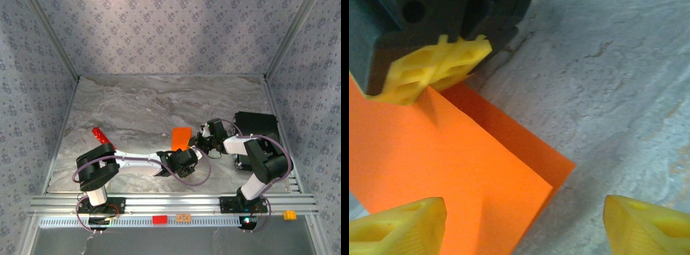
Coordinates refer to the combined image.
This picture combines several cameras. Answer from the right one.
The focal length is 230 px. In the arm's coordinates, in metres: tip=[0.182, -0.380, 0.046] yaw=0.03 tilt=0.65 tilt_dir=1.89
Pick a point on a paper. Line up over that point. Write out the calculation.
Paper: pixel (448, 158)
Going straight down, the gripper lands at: (524, 208)
Error right in the picture: about -0.038 m
Error up in the picture: about 0.021 m
Picture right, in the arm's axes = (cos(yaw), sin(yaw)) = (cos(0.03), sin(0.03)) = (1.000, 0.030)
Picture up, in the arm's axes = (-sin(yaw), cos(yaw)) = (-0.030, 1.000)
Move = error right * picture right + error up * picture up = -0.038 * (1.000, 0.030) + 0.021 * (-0.030, 1.000) = (-0.039, 0.020) m
Goal = tip + move = (0.182, -0.380) + (-0.039, 0.020) = (0.143, -0.360) m
Length of the move = sqrt((-0.039)^2 + 0.020^2) = 0.044 m
Lined up before moving (within 0.02 m)? 0.044 >= 0.02, so no
